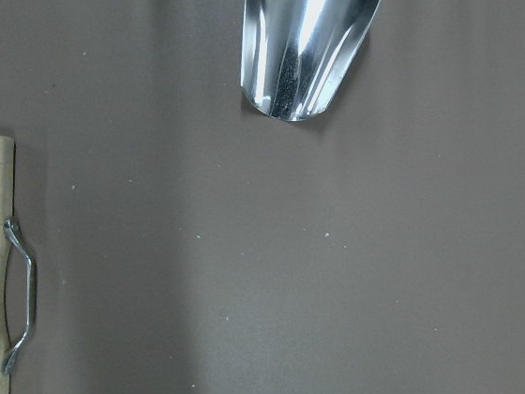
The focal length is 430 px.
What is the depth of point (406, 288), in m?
0.36
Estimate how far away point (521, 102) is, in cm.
36.1
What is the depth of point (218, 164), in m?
0.34
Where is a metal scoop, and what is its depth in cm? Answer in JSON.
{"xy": [309, 45], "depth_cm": 32.3}
